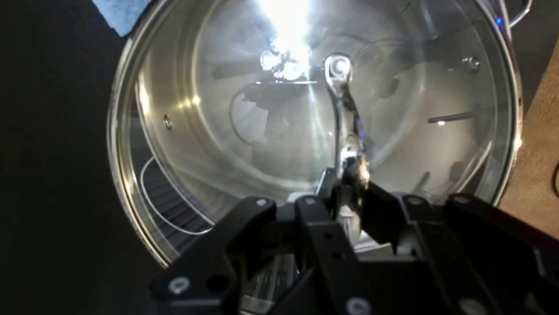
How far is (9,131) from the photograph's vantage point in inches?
12.92

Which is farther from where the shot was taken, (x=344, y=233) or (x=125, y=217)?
(x=125, y=217)

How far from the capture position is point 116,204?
0.359 meters

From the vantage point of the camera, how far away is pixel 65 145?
33.5 centimetres

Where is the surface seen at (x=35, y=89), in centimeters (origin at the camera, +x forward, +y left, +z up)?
(31.5, 24.2, 6.8)

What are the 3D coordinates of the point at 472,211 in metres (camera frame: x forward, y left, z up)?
(0.117, -0.070, -0.019)

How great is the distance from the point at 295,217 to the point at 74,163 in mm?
316

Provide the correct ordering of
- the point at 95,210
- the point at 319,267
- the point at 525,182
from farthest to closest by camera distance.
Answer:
1. the point at 525,182
2. the point at 95,210
3. the point at 319,267

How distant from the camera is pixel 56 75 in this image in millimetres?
311

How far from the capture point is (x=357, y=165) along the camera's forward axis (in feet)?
0.481

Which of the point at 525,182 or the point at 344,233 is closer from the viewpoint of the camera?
the point at 344,233

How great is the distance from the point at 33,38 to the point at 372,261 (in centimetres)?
35.9

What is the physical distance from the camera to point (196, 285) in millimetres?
84

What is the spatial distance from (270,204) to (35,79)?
0.316m

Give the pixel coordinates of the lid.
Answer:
(270, 131)

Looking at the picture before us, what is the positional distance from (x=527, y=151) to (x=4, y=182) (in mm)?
1471

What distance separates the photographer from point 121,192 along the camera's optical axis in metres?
0.191

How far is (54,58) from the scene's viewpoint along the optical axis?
0.306 metres
